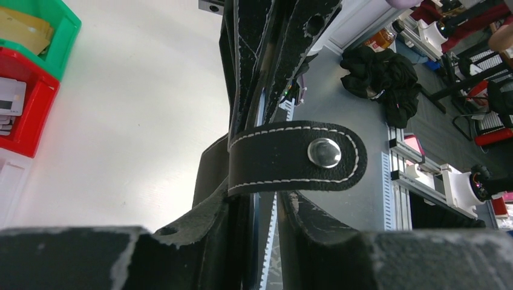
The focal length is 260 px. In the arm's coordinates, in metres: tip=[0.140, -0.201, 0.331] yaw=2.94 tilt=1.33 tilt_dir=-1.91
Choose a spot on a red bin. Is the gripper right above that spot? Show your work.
Red bin: pixel (18, 69)
Spot straight below the gripper: (160, 230)
Offset right in the picture ≈ -0.216 m
Offset up in the picture ≈ 0.189 m
Picture right, in the arm's axes = (cos(yaw), sin(yaw)) = (cos(2.94), sin(2.94)) = (-0.980, 0.200)
Picture up, in the arm's axes = (-sin(yaw), cos(yaw)) = (-0.200, -0.980)
Move = offset right × picture right + offset up × picture up = -0.216 × (-0.980, 0.200) + 0.189 × (-0.200, -0.980) = (0.174, -0.228) m
New position = tip + move = (0.140, -0.201) + (0.174, -0.228) = (0.314, -0.429) m
Distance to move = √(0.174² + (-0.228)²) = 0.287 m
Lined up (within 0.02 m)? 0.287 ≥ 0.02, so no
